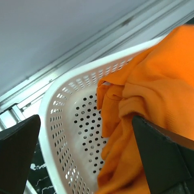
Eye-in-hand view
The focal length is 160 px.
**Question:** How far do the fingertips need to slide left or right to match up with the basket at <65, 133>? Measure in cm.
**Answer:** Left 4.1 centimeters.

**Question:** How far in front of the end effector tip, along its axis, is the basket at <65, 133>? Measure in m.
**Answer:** Around 0.051 meters.

